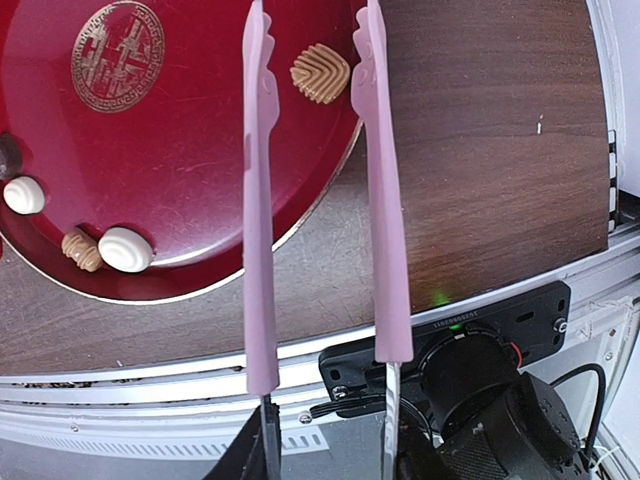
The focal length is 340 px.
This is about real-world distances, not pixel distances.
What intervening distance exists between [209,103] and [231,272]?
95 mm

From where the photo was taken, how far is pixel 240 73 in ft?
0.542

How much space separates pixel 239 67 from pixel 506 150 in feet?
0.541

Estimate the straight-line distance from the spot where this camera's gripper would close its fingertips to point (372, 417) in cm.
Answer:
19.3

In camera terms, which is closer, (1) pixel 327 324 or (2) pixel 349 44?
(2) pixel 349 44

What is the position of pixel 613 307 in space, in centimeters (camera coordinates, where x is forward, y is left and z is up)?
(23.0, -26.7, -6.5)

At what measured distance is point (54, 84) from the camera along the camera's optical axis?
0.515ft

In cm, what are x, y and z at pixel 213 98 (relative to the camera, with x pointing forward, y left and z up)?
(16.9, 6.1, 7.7)

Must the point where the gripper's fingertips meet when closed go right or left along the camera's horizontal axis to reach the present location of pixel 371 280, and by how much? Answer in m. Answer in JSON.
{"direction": "right", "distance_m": 0.028}

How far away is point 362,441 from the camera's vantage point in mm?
267

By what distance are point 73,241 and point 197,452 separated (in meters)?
0.233

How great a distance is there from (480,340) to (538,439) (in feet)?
0.331

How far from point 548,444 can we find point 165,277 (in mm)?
226

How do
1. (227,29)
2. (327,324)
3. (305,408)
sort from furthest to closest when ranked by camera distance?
(305,408)
(327,324)
(227,29)

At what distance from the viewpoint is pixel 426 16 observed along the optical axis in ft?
0.519

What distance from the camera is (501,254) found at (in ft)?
0.689

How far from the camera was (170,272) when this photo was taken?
0.200 meters

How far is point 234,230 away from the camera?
197 mm

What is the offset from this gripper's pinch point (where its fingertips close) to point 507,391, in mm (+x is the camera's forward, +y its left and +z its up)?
(48, -89, -22)

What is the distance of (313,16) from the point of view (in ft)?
0.510

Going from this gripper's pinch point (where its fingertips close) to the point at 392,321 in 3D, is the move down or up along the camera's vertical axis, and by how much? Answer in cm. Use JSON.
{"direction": "up", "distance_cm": 3.5}

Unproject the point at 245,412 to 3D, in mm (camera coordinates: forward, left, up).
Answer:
(252, 66, -145)

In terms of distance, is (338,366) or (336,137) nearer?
(336,137)

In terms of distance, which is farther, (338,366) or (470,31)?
(338,366)

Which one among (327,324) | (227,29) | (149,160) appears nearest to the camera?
(227,29)

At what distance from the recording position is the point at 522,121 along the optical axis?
0.588ft
